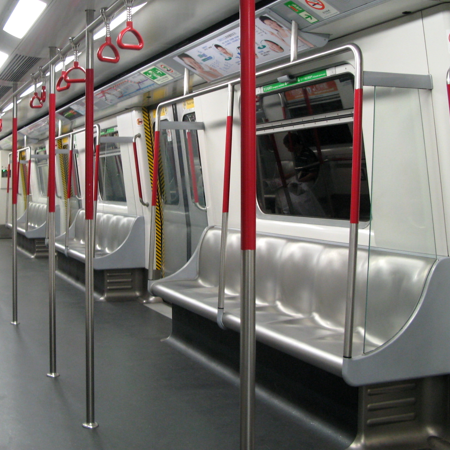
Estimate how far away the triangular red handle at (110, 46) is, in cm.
322.1
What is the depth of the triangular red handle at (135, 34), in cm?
295.9
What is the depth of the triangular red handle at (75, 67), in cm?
393.9
